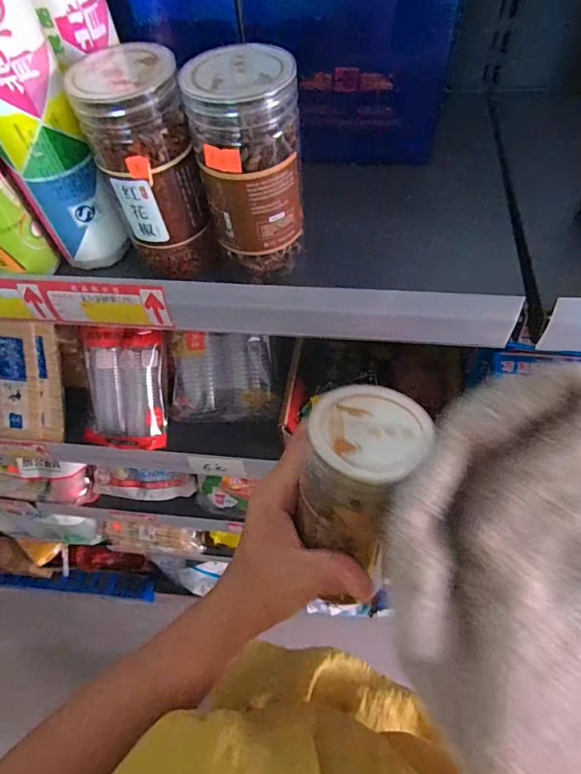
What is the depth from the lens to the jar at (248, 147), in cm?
27.1
